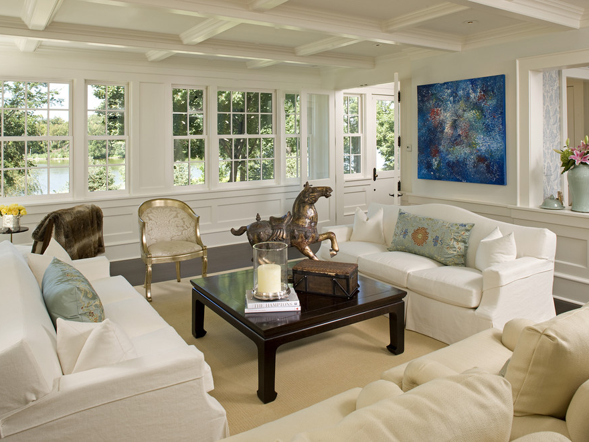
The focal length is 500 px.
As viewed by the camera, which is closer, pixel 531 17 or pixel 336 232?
pixel 531 17

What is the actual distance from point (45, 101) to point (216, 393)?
4.51m

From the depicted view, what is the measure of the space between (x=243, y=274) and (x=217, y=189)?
3.35 meters

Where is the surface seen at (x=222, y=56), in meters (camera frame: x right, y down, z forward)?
(-0.87, -1.98, 5.97)

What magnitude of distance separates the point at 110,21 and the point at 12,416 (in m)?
3.90

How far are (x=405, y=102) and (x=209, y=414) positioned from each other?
5362 mm

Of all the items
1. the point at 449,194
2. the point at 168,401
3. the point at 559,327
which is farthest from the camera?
the point at 449,194

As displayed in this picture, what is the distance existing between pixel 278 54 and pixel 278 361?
3903 millimetres

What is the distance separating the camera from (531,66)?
15.9 ft

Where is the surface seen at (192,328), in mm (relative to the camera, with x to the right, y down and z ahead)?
(-787, 828, 3816)

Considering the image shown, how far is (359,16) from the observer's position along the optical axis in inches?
176

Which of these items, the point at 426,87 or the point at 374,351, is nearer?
the point at 374,351

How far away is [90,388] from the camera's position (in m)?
1.86

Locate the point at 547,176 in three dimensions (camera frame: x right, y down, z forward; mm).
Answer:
(2709, -477, 5339)

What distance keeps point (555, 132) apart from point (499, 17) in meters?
1.52

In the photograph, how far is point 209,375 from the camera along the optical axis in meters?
2.34

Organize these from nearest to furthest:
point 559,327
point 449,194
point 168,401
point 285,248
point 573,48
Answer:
point 559,327
point 168,401
point 285,248
point 573,48
point 449,194

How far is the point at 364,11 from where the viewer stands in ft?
14.1

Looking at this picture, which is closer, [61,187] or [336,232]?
[336,232]

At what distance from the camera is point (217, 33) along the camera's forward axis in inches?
184

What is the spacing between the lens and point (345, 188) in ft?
27.0

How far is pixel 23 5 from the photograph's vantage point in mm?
4021

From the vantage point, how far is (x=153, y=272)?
18.6 feet
